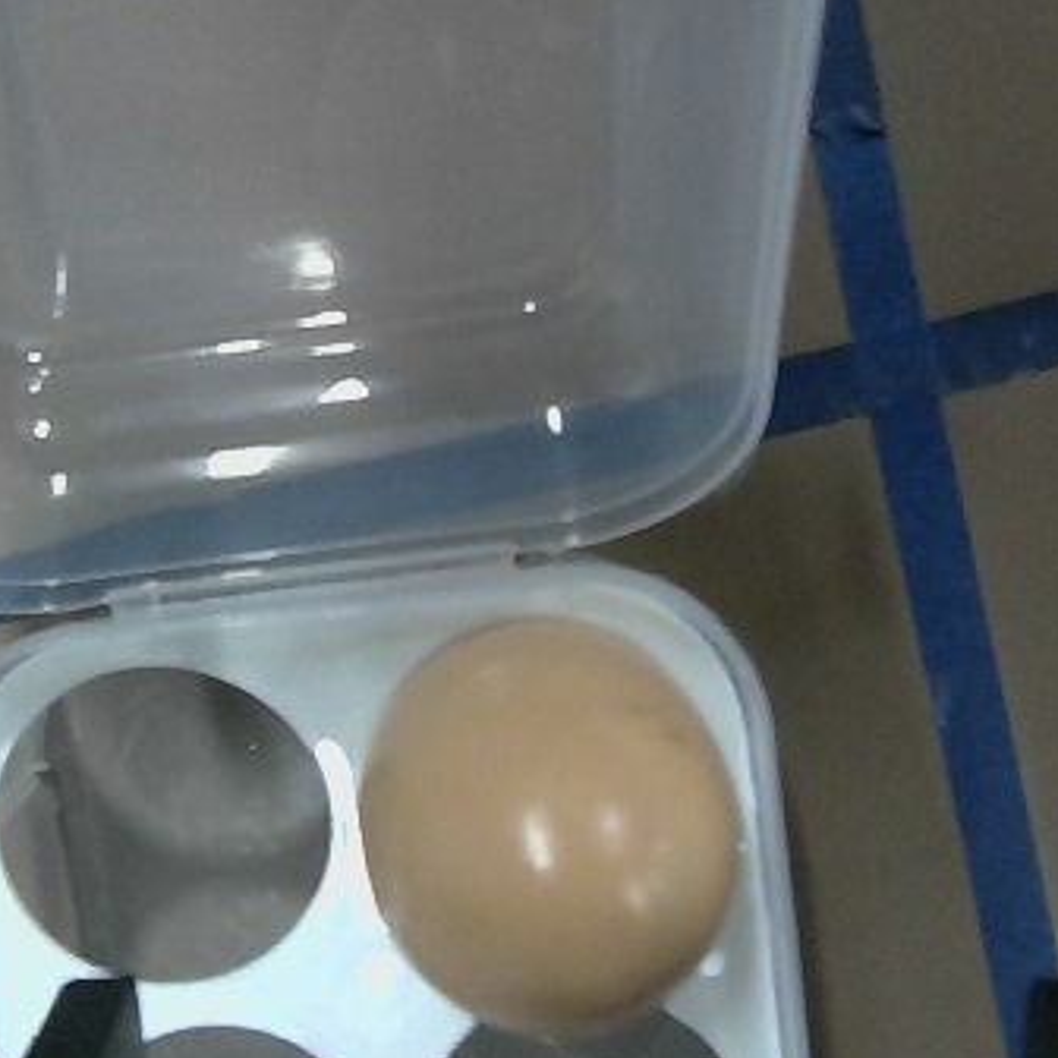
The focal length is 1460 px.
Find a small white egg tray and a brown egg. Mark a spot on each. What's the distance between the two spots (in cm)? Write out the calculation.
Small white egg tray: pixel (319, 653), depth ≈ 17.8 cm
Brown egg: pixel (543, 795), depth ≈ 15.1 cm
Gap in the image plane ≈ 2.8 cm
Depth gap = 17.8 − 15.1 = 2.7 cm
Straight-line distance = √(gap in the image plane² + depth gap²) = √(2.8² + 2.7²) = 3.9 cm
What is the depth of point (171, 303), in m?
0.196
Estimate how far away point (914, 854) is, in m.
0.205
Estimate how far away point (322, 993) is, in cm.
18.2
